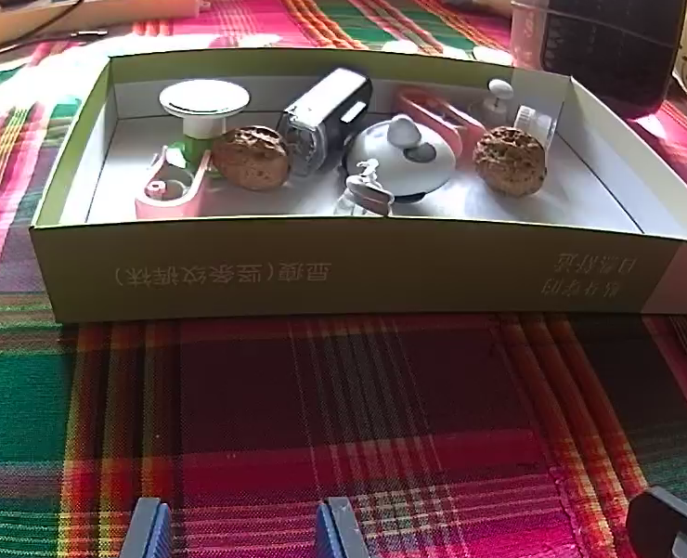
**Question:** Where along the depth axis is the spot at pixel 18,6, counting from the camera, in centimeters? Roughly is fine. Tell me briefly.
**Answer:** Estimated at 38 centimeters.

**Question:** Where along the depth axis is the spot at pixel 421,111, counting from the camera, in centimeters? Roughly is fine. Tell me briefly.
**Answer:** Estimated at 25 centimeters.

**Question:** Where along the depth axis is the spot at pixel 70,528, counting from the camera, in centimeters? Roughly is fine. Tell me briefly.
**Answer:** Estimated at 11 centimeters.

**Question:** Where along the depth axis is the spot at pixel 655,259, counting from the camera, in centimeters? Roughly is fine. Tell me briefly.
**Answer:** Estimated at 17 centimeters.

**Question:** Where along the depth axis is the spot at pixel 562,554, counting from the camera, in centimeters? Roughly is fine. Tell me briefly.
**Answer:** Estimated at 12 centimeters.

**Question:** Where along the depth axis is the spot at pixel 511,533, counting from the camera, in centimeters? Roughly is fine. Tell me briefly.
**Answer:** Estimated at 13 centimeters.

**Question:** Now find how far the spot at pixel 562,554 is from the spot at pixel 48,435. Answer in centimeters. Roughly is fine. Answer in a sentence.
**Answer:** It comes to 13 centimeters.

